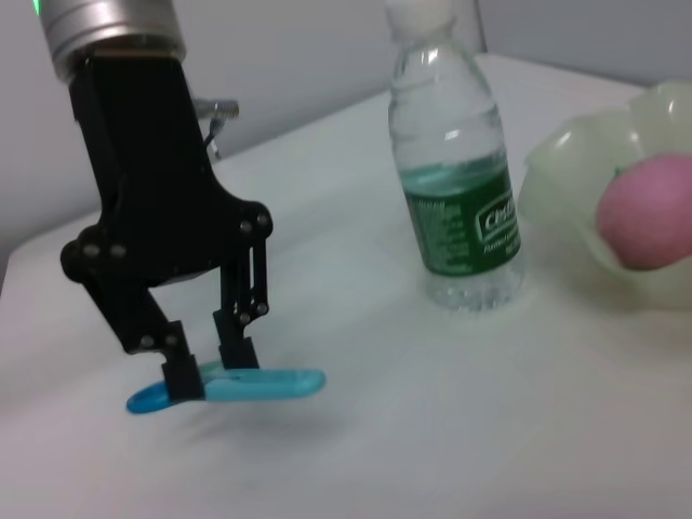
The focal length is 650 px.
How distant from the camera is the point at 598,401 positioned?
307 millimetres

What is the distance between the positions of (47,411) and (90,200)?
0.363 metres

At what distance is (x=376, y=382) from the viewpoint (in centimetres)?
36.2

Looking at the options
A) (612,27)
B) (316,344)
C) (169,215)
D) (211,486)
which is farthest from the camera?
(612,27)

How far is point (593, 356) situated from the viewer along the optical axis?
333mm

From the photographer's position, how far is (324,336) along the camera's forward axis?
0.413 meters

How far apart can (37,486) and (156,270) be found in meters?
0.196

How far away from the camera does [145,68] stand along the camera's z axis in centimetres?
25.9

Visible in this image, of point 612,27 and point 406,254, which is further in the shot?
point 612,27

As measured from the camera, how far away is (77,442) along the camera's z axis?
1.294ft

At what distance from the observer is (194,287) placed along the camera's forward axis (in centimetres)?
51.9

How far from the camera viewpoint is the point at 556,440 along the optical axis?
295 mm

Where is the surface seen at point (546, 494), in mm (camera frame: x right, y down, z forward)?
(80, 97, 274)

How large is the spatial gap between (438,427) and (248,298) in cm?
11.3

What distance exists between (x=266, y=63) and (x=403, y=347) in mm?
479

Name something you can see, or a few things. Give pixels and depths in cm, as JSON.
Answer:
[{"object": "scissors", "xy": [228, 386], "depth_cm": 28.4}]

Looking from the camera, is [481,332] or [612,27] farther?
[612,27]

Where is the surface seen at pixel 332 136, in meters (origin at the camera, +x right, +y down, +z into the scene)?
(-0.023, -0.137, 0.720)
